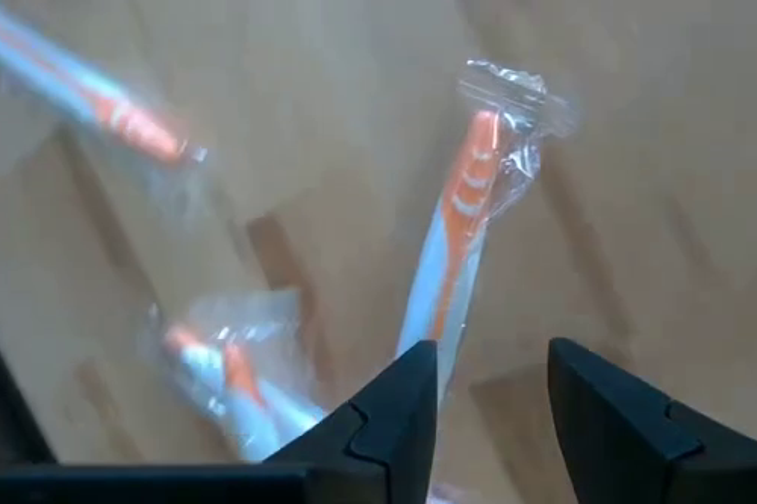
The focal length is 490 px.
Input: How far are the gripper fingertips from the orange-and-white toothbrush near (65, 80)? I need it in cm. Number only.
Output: 15.2
